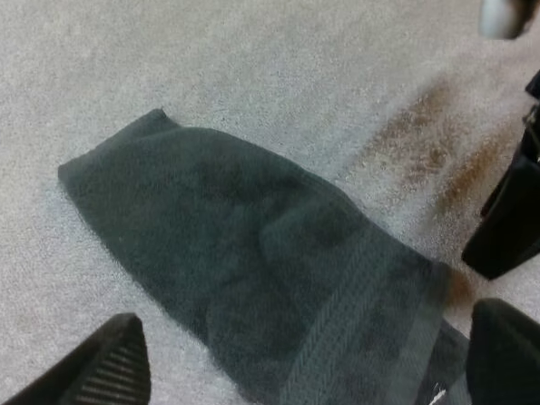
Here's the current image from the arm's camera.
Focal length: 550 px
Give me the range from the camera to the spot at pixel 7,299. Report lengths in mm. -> Approx. 362 mm
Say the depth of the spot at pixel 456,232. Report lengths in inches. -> Approx. 15.4 in
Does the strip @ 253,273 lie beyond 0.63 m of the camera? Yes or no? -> No
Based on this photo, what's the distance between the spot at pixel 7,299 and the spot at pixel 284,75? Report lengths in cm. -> Approx. 26.8 cm
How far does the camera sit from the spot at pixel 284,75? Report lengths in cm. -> Approx. 46.6 cm
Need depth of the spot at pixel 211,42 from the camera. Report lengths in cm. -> Approx. 48.4 cm
